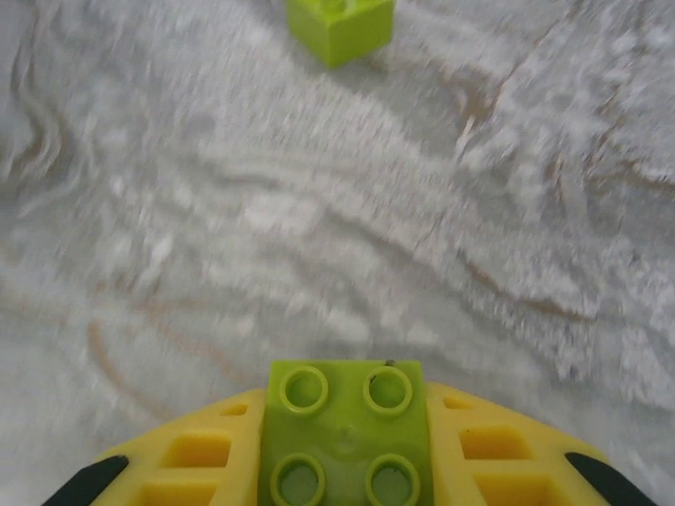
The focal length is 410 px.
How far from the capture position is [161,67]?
16.4cm

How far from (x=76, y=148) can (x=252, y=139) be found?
0.062 meters

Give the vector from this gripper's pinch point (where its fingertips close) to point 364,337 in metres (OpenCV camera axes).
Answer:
(0.006, -0.013, 0.015)

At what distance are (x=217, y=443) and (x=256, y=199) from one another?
7.9 cm

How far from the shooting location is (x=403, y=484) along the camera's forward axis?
73mm

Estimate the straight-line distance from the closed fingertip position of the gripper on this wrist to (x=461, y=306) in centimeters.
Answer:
4.3

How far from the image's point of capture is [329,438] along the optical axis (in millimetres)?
77

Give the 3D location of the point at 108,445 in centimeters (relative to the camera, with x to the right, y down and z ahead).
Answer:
(-5.4, 4.5, 9.5)

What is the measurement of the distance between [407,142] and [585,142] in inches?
2.45

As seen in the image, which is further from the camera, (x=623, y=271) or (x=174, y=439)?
(x=623, y=271)

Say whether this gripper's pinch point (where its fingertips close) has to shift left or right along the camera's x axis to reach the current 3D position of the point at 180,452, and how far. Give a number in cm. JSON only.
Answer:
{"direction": "left", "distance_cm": 2.9}

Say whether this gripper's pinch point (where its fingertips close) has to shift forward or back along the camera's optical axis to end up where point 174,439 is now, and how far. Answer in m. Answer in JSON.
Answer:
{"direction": "back", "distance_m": 0.022}

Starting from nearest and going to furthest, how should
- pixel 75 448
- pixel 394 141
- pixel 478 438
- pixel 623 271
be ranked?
pixel 478 438 < pixel 75 448 < pixel 623 271 < pixel 394 141

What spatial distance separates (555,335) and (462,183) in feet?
0.177

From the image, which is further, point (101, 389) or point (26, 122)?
point (26, 122)

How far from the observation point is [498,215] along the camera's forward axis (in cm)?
12.7

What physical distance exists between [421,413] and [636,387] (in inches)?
2.46

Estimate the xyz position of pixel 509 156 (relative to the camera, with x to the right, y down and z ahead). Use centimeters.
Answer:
(5.8, -3.3, 13.9)

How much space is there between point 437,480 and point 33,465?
9.0 cm

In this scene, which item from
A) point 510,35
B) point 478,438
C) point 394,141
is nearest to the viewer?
point 478,438

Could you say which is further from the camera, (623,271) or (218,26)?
(218,26)

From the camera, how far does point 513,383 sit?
0.102 metres

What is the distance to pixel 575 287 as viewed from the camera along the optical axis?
115 millimetres

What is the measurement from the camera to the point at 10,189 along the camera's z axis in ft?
0.438

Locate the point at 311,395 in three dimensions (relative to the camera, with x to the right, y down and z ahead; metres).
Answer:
(-0.005, 0.028, 0.082)

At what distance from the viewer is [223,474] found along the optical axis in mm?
60

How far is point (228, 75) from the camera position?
0.528 feet
